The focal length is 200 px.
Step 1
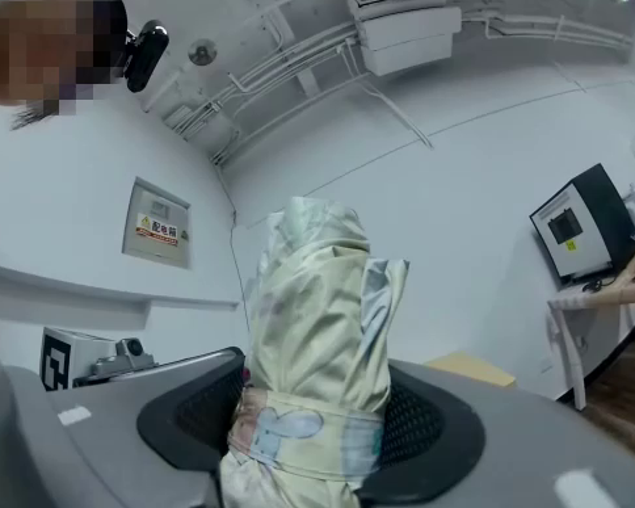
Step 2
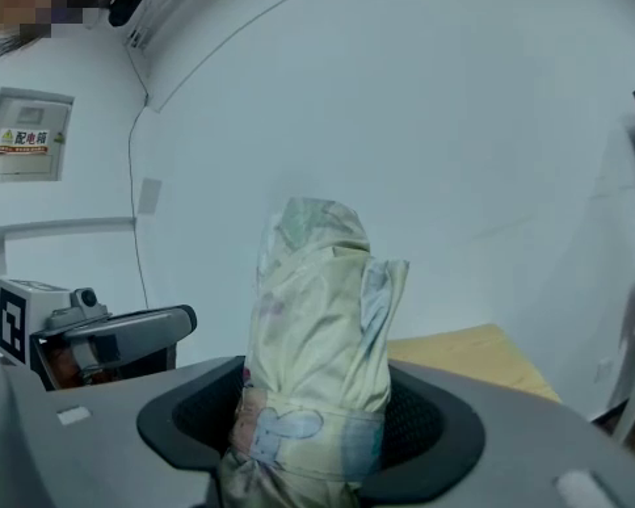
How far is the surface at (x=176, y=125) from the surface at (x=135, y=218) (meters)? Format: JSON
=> {"answer_m": 0.52}
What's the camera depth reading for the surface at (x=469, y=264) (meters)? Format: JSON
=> {"answer_m": 0.43}
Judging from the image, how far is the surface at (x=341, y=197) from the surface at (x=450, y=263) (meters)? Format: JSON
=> {"answer_m": 0.33}
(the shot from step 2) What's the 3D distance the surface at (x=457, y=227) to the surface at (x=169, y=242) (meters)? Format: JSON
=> {"answer_m": 1.16}
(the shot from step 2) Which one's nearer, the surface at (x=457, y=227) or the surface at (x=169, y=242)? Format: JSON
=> {"answer": "surface at (x=457, y=227)"}
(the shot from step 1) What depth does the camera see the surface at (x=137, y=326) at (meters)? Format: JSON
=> {"answer_m": 0.71}
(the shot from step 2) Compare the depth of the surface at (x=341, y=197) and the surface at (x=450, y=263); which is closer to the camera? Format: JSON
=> {"answer": "surface at (x=450, y=263)"}
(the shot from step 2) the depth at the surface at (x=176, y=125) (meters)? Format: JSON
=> {"answer_m": 0.76}
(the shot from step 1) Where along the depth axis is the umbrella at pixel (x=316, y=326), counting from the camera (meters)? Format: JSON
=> {"answer_m": 0.07}
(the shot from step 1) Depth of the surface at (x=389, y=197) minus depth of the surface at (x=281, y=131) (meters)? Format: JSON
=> {"answer_m": -0.57}
